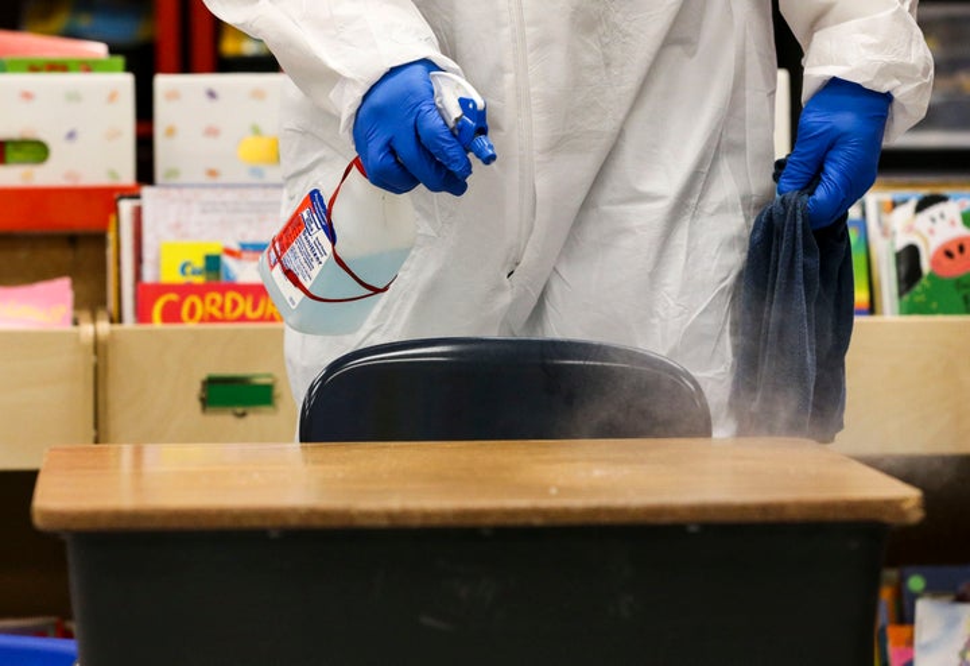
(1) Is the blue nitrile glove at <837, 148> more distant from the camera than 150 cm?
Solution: yes
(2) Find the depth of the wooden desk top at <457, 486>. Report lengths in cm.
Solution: I'd say 141.6 cm.
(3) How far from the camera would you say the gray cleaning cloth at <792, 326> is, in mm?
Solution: 1969 mm, roughly.
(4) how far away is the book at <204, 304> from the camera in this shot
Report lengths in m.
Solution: The camera is 2.760 m from the book at <204, 304>.
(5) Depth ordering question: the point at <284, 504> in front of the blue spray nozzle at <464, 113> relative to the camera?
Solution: yes
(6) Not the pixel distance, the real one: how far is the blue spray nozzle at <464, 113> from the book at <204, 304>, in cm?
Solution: The distance is about 106.5 cm.
